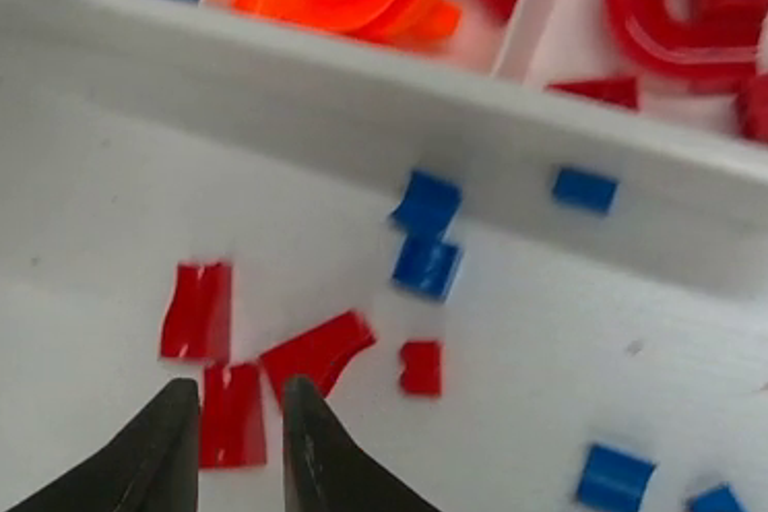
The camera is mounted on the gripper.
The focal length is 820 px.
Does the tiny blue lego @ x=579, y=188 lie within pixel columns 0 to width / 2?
no

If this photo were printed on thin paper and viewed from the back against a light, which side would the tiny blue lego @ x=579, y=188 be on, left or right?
left

